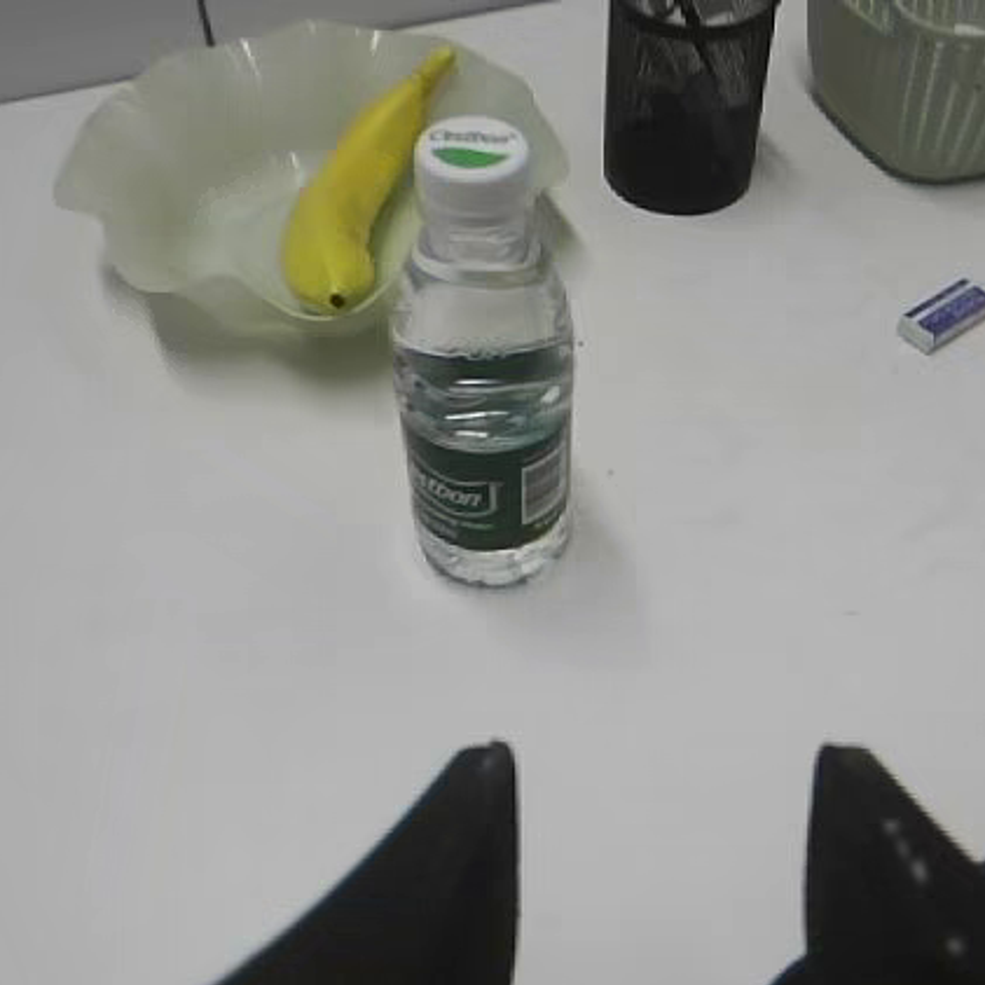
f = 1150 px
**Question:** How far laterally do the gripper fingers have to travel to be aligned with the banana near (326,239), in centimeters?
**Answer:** Just about 13.1 cm to the left.

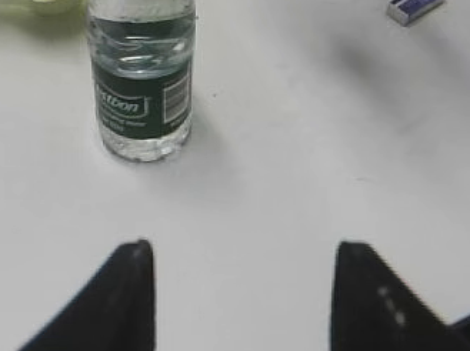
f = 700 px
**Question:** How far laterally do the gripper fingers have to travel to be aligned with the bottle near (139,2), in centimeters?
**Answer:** Just about 4.8 cm to the left.

